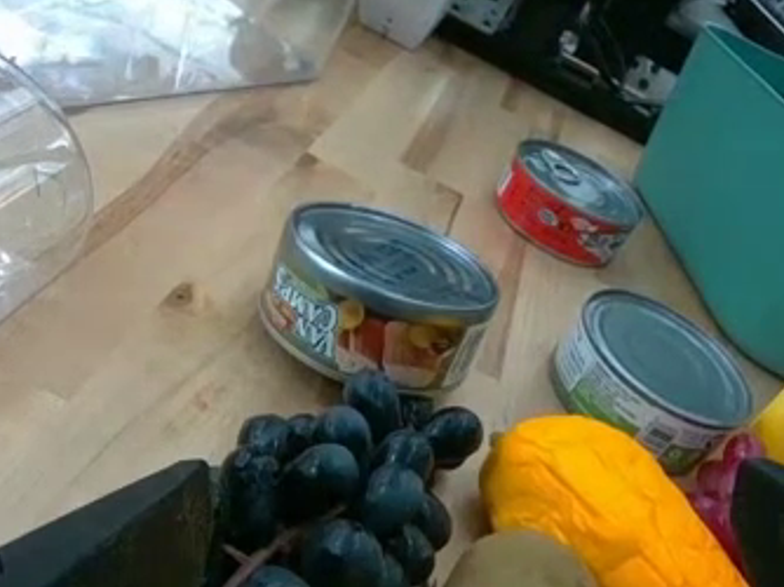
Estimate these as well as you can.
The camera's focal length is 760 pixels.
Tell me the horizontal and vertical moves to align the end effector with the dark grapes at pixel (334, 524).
Needs 2.9cm to the left and 4.6cm down to point at the dark grapes at pixel (334, 524).
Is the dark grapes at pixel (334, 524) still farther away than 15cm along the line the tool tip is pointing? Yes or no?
No.
